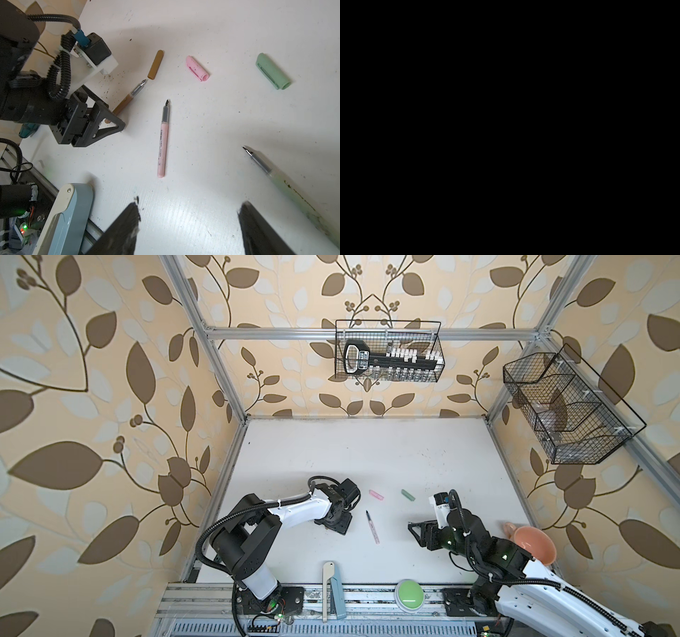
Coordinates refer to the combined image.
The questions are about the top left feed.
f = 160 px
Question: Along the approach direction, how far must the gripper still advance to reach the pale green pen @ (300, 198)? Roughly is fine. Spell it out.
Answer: Five centimetres.

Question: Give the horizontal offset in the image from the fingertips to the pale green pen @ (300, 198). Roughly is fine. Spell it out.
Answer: Right by twelve centimetres.

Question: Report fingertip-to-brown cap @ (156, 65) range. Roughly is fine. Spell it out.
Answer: Twenty-eight centimetres.

